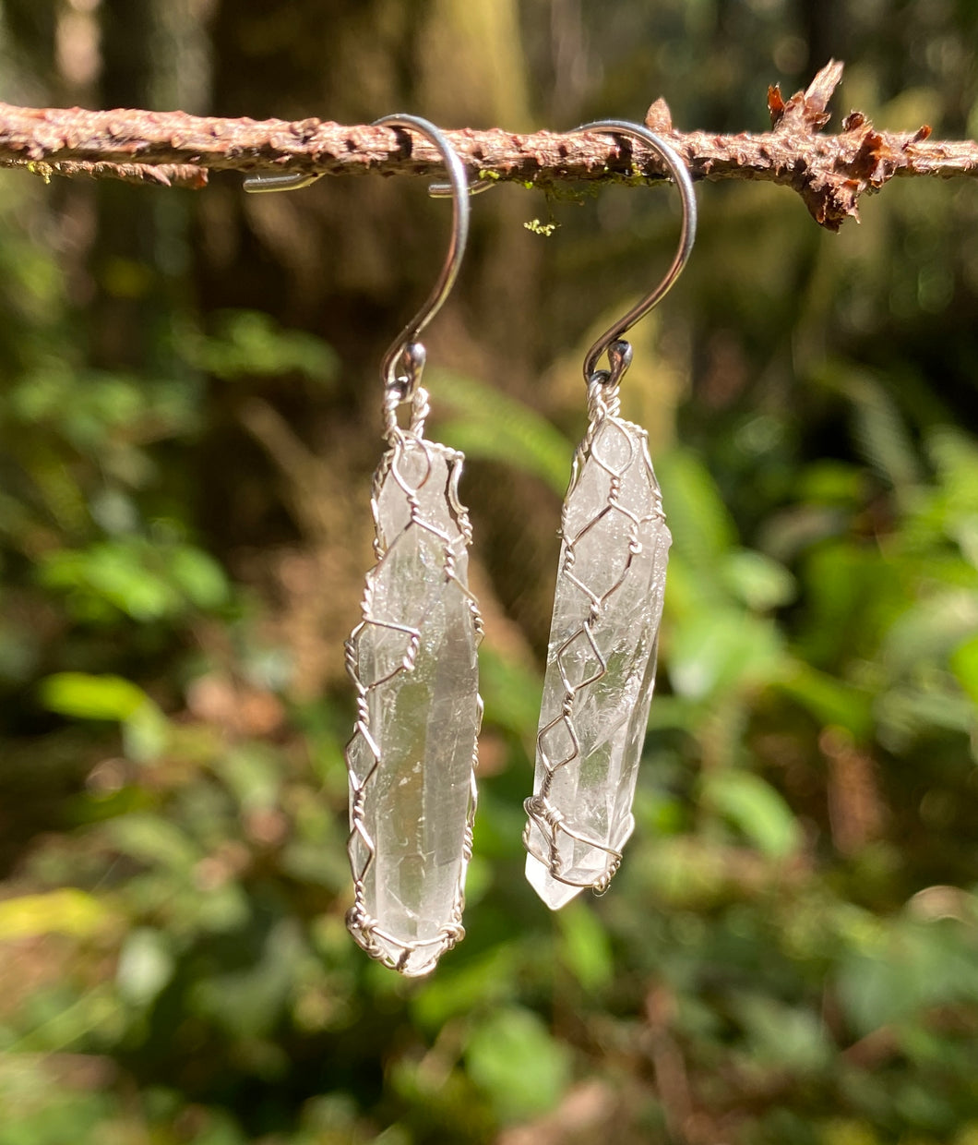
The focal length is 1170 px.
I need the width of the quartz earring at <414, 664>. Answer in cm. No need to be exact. Approx. 1 cm.
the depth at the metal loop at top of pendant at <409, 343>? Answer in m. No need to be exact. Approx. 0.08 m.
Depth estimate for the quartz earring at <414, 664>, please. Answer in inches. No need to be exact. Approx. 3 in.
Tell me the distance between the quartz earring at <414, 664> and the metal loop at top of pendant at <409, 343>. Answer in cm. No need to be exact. Approx. 2 cm.
